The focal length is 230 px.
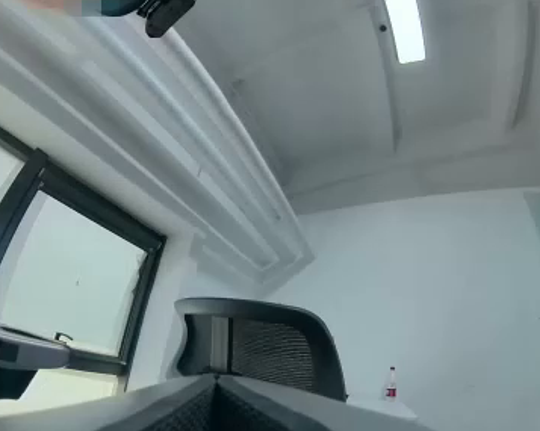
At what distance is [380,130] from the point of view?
94.50 inches

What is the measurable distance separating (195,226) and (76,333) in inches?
37.60

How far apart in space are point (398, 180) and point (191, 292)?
86.87 inches

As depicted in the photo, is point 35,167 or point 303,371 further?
point 35,167

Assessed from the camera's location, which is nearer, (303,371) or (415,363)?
(303,371)

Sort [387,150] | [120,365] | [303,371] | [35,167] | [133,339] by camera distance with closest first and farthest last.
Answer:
[303,371], [35,167], [120,365], [133,339], [387,150]

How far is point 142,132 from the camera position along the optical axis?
3.548 feet

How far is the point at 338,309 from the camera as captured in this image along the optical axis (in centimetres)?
176.1

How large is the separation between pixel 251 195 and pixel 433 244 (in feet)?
5.04

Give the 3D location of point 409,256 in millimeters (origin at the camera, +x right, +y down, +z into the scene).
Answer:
(1154, 287, 1796)

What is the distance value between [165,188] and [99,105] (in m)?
0.57

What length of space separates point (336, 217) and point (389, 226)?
0.50 meters

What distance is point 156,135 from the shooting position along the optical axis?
1086 millimetres

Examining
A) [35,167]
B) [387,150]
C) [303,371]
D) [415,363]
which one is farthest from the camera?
[387,150]

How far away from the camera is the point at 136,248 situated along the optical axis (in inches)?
51.73

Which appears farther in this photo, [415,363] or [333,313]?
[333,313]

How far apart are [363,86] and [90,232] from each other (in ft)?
8.06

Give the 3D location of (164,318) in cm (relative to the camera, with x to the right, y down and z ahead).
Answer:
(-58.3, 56.2, 108.9)

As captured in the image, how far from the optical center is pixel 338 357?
11.68 inches

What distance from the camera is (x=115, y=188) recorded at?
3.483 ft

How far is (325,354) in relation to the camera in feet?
0.96

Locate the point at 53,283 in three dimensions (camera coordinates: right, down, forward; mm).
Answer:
(-1054, 285, 781)

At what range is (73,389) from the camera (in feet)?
2.22
